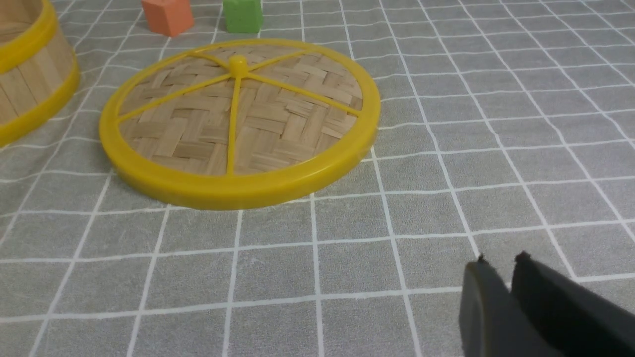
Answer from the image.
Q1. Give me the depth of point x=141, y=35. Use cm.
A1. 50.9

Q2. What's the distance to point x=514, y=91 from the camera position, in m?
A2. 0.403

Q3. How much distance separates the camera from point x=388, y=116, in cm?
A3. 38.0

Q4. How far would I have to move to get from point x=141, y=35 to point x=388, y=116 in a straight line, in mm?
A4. 312

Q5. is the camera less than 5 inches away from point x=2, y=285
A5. No

